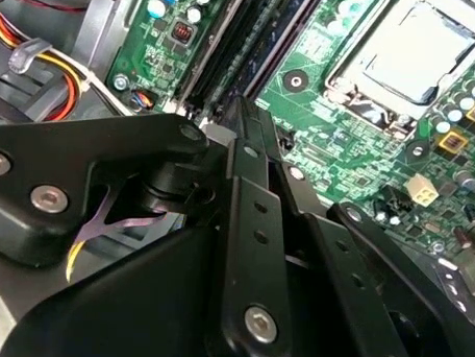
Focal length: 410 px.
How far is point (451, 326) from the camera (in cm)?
9.1
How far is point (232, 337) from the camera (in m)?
0.06
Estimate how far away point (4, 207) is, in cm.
6.8
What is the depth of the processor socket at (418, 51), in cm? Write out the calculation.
Actual span ≈ 5.1 cm
Edges: (364, 19), (460, 76)
Apparent span = √((460 − 364)² + (76 − 19)²) = 112 px
Distance = focal length × actual span ÷ apparent span = 410 × 5.1 ÷ 112 = 18.7 cm
